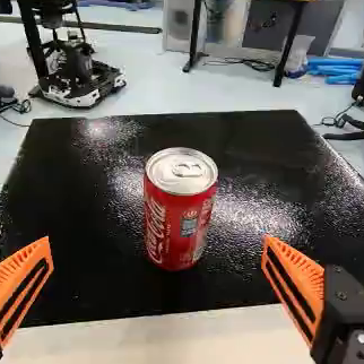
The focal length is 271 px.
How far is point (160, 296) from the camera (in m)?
0.24
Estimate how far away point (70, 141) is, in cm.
40.8
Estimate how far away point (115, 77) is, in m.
2.29
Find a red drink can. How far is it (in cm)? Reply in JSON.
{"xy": [177, 214], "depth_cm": 20.4}
